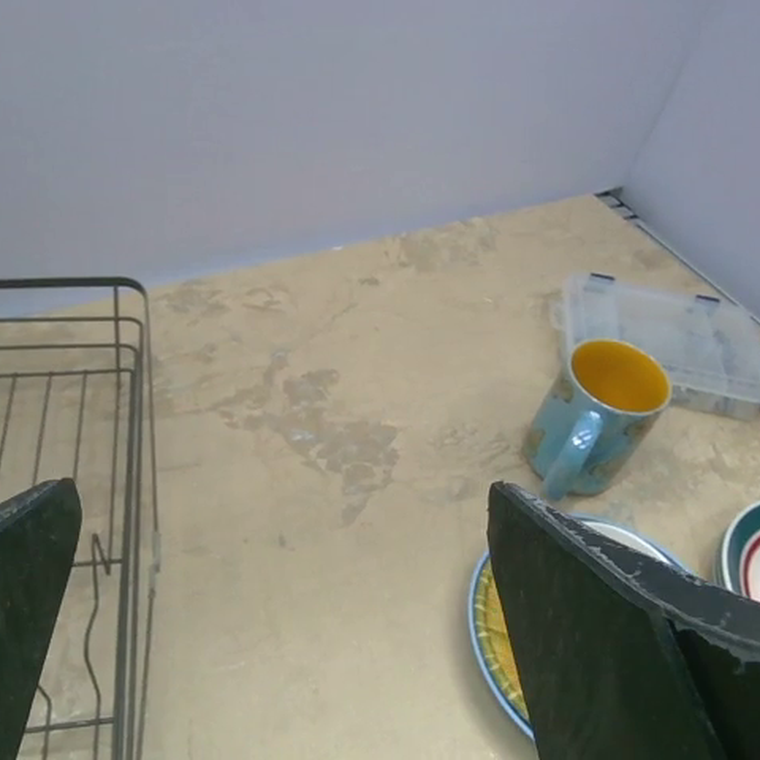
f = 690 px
If the gripper moved left, as seen from its wrist camera, would that carry it toward the cup?
Answer:
no
Suppose someone pokes the cup so it slides right in the picture; does it go toward the centre or away from the centre of the frame?
Answer:
away from the centre
